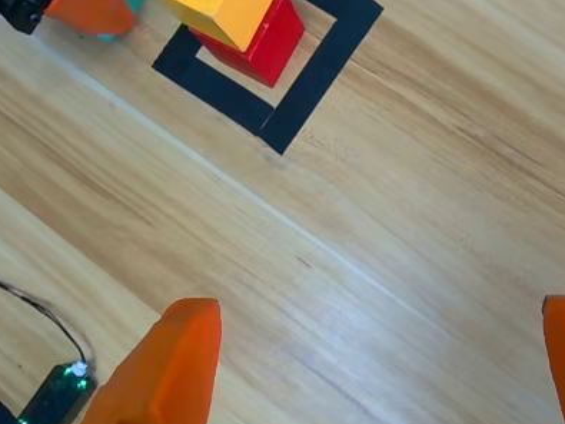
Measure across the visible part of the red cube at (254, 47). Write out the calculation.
True span ≈ 4.8 cm
Edges: (224, 61), (302, 26)
Apparent span = √((302 - 224)² + (61 - 26)²) = 85 px
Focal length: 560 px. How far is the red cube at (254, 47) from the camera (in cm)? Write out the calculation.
Depth = focal length · true span / apparent span = 560 · 4.8 / 85 = 31.6 cm
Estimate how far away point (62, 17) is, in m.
0.294
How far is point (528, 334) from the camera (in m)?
0.302
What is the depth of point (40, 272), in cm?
34.9
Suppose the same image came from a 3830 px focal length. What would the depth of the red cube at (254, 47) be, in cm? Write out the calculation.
Depth = focal length · true span / apparent span = 3830 · 4.8 / 85 = 216.3 cm
